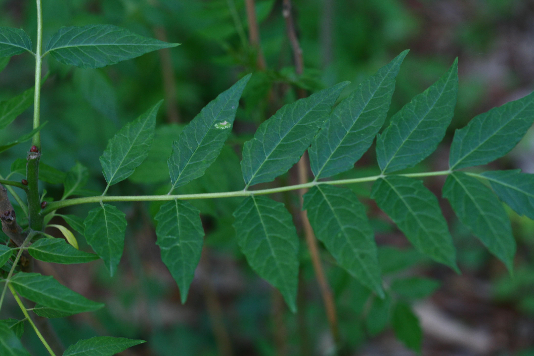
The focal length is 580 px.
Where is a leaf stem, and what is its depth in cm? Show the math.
Pixel: (215, 196)
Edge pixels: (42, 212), (446, 173)
Apparent size = sqrt((446 - 42)^2 + (212 - 173)^2) = 406 px
Real size ≈ 25.0 cm
Distance = focal length * real size / apparent size = 580 * 25.0 / 406 = 35.7 cm
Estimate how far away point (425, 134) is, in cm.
36.7
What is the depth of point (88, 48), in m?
0.37
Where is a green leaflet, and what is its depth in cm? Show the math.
Pixel: (99, 46)
Edge pixels: (46, 47), (178, 44)
Apparent size = sqrt((178 - 46)^2 + (47 - 44)^2) = 132 px
Real size ≈ 8.3 cm
Distance = focal length * real size / apparent size = 580 * 8.3 / 132 = 36.5 cm
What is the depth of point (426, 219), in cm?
34.5
